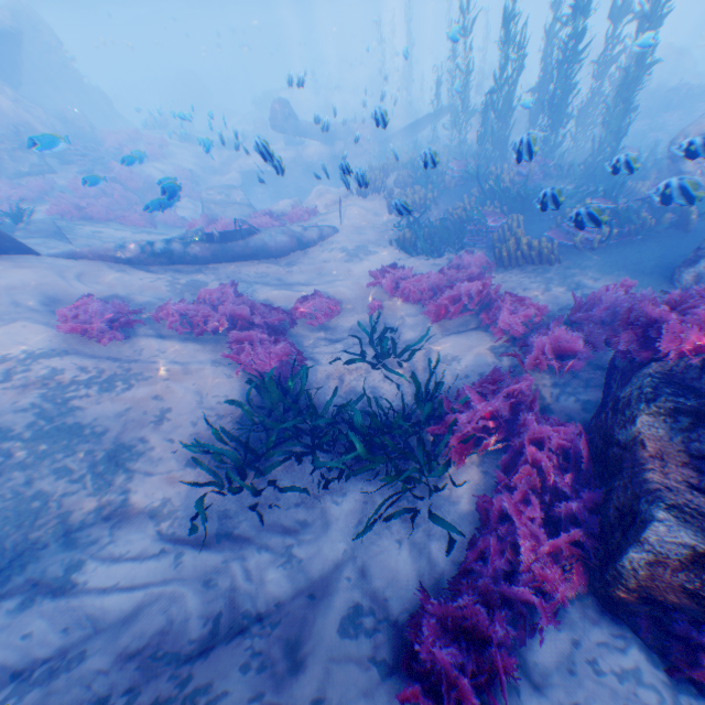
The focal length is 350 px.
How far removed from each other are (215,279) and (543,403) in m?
8.77

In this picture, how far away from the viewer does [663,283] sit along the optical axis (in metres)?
6.96

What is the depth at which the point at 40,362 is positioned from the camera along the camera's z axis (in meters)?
6.57

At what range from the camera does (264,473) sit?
5281 millimetres

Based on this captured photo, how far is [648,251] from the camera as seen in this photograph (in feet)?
26.2

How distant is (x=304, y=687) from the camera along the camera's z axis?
10.1 ft

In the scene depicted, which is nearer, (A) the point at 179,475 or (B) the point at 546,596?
(B) the point at 546,596

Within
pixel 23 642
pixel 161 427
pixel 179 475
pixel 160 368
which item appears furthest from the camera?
pixel 160 368

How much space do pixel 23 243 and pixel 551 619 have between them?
12460 mm

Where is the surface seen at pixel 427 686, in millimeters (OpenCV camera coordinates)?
(661, 2931, 3090)

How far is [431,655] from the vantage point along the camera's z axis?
9.99ft

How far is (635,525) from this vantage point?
334 centimetres

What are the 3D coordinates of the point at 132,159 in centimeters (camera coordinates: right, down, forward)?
(-548, -482, 879)

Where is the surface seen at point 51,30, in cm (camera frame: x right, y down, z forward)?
(-2197, -2349, 2570)

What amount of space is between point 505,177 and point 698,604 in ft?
40.3

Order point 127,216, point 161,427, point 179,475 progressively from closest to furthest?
1. point 179,475
2. point 161,427
3. point 127,216

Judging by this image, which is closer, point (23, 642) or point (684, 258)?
point (23, 642)

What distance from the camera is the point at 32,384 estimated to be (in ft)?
20.4

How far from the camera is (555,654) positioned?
3416mm

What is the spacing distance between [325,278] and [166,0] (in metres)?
55.8

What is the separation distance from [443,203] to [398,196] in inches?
68.2

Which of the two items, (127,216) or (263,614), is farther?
(127,216)

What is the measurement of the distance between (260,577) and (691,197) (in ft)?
29.3
